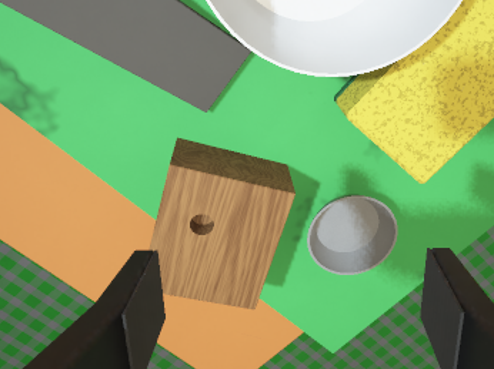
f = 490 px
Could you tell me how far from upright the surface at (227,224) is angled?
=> roughly 90°
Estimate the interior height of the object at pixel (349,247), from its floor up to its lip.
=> roughly 1.4 cm
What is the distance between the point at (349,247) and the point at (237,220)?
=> roughly 9.2 cm
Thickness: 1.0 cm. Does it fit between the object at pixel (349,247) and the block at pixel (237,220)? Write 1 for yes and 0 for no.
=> 1
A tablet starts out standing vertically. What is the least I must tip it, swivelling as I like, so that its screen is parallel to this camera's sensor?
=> roughly 64°
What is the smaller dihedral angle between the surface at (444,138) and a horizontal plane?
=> roughly 0°
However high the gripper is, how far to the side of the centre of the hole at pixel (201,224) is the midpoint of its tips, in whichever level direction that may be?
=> roughly 6.7 cm
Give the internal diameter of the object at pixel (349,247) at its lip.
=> roughly 5.4 cm
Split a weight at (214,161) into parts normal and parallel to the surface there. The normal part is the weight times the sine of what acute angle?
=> roughly 0°
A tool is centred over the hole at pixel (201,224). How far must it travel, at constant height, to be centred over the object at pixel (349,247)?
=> roughly 9.3 cm
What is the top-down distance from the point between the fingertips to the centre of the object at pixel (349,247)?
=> roughly 10.3 cm
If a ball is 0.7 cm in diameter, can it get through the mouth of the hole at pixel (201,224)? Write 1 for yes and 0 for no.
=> 1
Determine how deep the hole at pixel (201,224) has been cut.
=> roughly 1.1 cm
